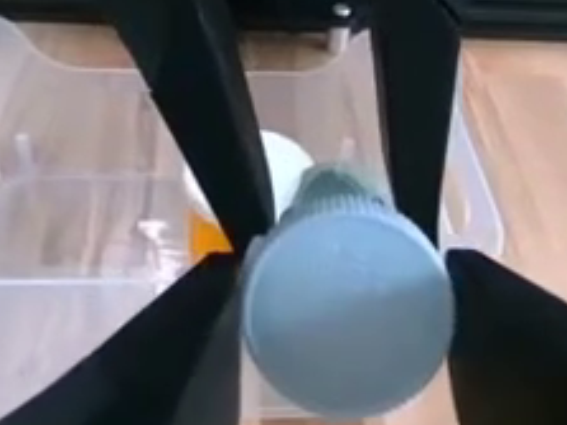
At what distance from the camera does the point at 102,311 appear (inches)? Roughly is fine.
10 inches or so.

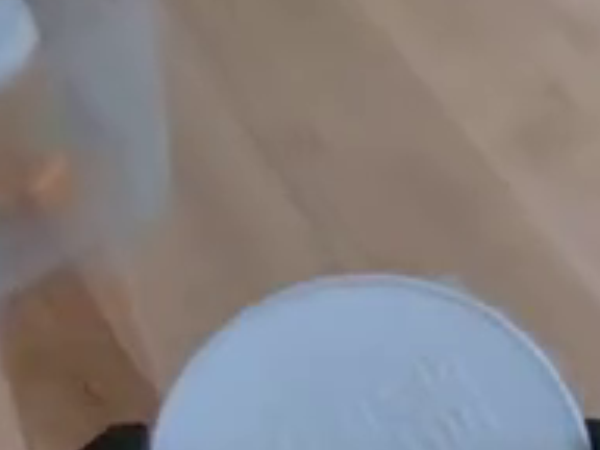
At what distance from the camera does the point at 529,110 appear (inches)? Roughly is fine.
15 inches or so.

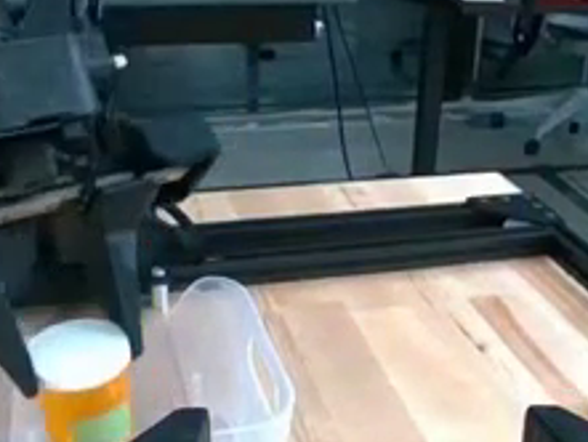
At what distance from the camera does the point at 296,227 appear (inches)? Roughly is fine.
27 inches or so.

